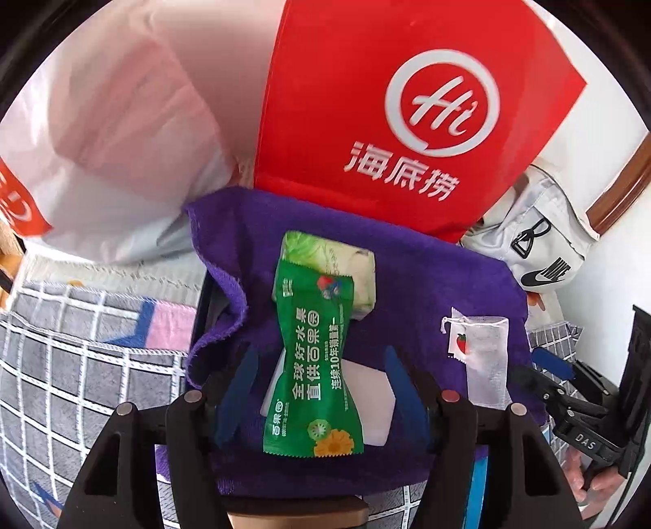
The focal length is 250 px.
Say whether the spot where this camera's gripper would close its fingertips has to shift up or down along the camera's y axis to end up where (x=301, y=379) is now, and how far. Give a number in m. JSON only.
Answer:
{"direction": "down", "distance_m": 0.018}

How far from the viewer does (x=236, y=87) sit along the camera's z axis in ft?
0.602

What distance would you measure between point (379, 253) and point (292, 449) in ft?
0.577

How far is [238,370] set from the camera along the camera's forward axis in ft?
0.293

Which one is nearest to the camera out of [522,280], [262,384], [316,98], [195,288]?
[316,98]

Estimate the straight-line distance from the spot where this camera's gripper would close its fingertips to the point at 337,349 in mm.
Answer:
17

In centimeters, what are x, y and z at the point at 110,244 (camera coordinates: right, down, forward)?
(-14.5, -2.6, 12.5)

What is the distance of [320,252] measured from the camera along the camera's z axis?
0.622 feet

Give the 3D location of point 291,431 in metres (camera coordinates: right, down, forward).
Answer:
(-0.016, 0.078, 0.114)

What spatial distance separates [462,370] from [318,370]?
15.5 cm

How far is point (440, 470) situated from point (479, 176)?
0.211m

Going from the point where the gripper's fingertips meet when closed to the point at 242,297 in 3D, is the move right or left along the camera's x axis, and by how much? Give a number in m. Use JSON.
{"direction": "left", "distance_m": 0.045}

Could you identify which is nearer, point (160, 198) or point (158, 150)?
point (158, 150)

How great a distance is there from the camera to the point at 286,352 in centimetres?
13.7

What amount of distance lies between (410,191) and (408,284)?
88 millimetres

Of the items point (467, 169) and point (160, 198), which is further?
point (467, 169)

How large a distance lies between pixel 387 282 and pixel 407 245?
0.136 feet

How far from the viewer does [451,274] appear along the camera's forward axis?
25.0 cm

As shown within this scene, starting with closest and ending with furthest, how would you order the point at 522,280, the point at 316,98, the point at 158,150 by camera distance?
the point at 158,150, the point at 316,98, the point at 522,280

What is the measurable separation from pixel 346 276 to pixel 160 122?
0.159m

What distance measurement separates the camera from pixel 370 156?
0.530ft

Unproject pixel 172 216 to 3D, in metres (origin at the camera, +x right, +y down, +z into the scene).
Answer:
(-0.102, -0.046, 0.146)

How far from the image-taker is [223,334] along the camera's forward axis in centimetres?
12.6

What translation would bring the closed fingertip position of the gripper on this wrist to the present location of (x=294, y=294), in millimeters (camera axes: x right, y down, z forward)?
(-17, -28, 28)

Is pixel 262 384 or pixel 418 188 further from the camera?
pixel 418 188

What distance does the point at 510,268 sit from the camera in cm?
26.2

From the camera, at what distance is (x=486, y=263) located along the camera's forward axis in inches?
9.90
